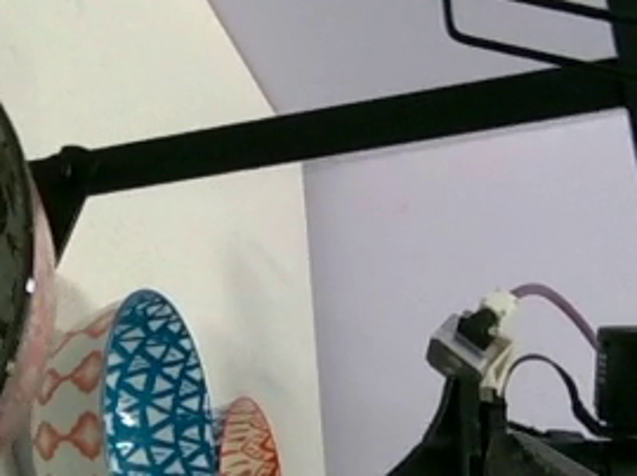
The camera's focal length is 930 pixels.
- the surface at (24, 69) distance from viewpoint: 43 cm
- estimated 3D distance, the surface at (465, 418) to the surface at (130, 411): 19 cm
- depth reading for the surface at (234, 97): 80 cm
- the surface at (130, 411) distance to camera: 43 cm
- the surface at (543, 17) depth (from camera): 83 cm
